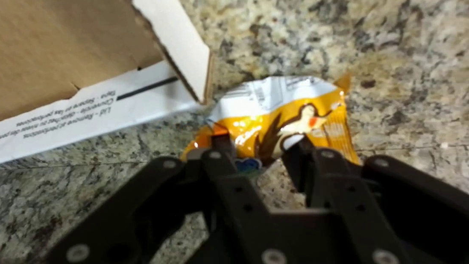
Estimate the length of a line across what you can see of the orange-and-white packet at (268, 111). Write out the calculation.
True size: about 4.2 cm
Endpoints: (268, 77), (270, 163)
Size in pixels = sqrt((270 - 268)^2 + (163 - 77)^2) = 86 px
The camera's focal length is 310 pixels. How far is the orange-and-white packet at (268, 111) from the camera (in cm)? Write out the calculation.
Depth = focal length * true size / size in pixels = 310 * 4.2 / 86 = 15.1 cm
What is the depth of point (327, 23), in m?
0.135
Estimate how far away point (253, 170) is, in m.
0.151
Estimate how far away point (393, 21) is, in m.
0.131
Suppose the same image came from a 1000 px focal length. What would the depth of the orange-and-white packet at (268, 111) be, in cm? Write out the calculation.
Depth = focal length * true size / size in pixels = 1000 * 4.2 / 86 = 48.8 cm
